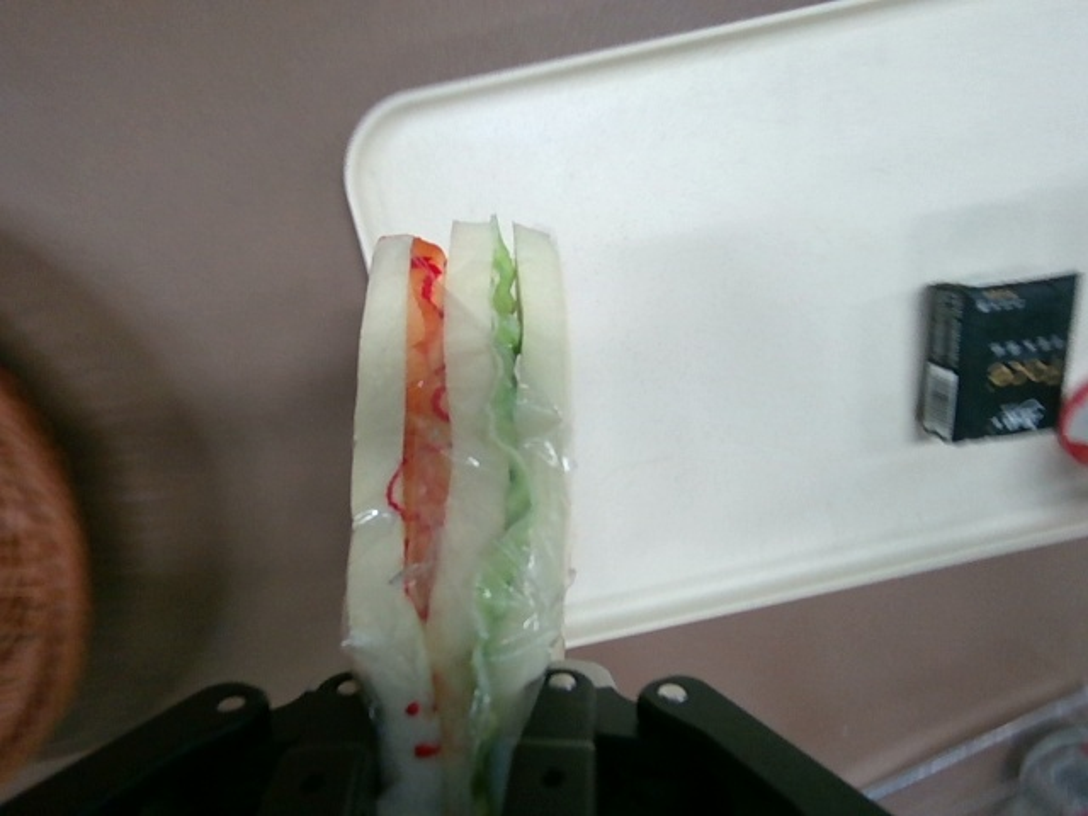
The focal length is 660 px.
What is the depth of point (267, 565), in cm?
32.5
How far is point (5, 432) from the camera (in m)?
0.248
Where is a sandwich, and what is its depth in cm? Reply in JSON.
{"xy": [456, 510], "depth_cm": 13.1}
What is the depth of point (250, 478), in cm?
31.2
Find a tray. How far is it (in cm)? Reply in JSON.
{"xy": [765, 255], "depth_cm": 29.5}
